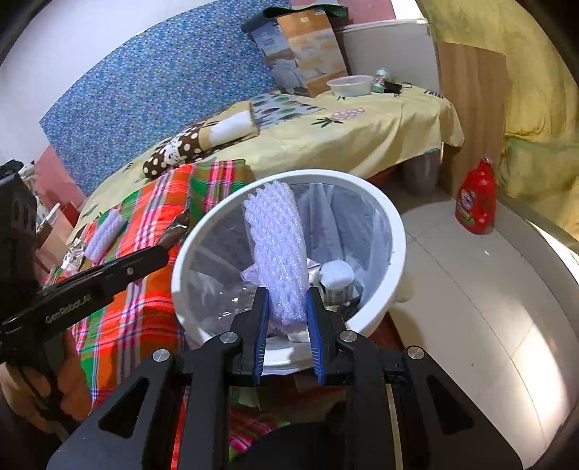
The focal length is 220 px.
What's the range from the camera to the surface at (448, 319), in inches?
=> The surface at (448, 319) sits about 20.2 in away.
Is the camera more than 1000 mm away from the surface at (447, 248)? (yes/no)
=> no
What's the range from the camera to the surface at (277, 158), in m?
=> Approximately 0.564 m.
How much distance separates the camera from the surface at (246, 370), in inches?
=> The surface at (246, 370) sits about 2.5 in away.
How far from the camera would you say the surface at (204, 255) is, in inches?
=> I'd estimate 10.6 in.
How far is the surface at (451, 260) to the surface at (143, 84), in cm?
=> I'd say 184.3 cm.
